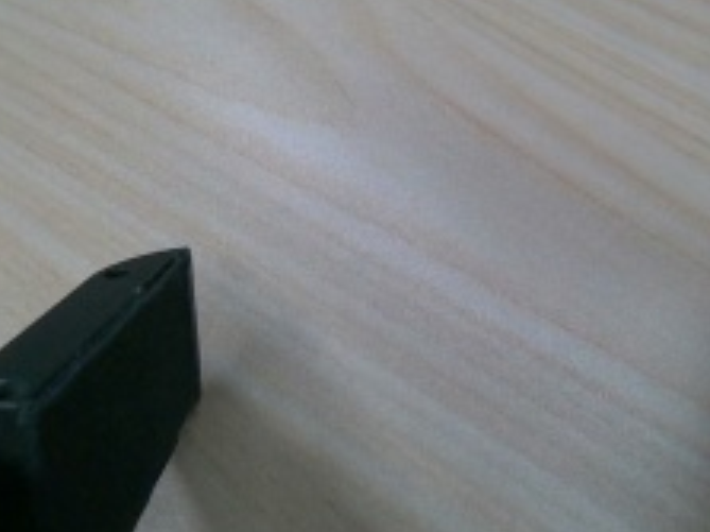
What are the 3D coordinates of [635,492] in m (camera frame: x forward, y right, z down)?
(0.093, 0.039, 0.031)

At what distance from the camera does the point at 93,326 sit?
67mm

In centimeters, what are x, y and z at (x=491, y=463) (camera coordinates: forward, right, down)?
(9.7, 1.9, 2.8)

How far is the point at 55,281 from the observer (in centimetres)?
11.5

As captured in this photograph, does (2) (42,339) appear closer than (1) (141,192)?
Yes

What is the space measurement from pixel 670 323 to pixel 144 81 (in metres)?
0.10

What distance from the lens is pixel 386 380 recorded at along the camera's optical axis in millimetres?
103

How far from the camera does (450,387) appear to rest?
102mm

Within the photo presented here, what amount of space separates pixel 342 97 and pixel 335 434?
0.200ft

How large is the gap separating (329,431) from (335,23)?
0.258 feet

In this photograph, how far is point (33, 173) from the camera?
0.409 feet

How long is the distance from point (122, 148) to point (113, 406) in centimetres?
6.9

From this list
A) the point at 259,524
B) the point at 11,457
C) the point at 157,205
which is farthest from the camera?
the point at 157,205

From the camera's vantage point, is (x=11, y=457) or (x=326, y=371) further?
(x=326, y=371)

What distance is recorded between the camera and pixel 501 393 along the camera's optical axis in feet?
0.33

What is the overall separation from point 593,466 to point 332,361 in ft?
0.13

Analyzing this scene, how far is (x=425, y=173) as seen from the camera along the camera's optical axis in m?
0.12

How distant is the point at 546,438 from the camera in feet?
0.32

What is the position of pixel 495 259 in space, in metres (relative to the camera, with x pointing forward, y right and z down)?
(0.110, 0.023, -0.001)

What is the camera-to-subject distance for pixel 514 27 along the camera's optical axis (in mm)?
131

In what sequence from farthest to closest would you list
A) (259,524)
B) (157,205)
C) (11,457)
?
(157,205) → (259,524) → (11,457)

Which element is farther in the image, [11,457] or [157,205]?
[157,205]

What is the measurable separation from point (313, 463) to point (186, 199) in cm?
5.0
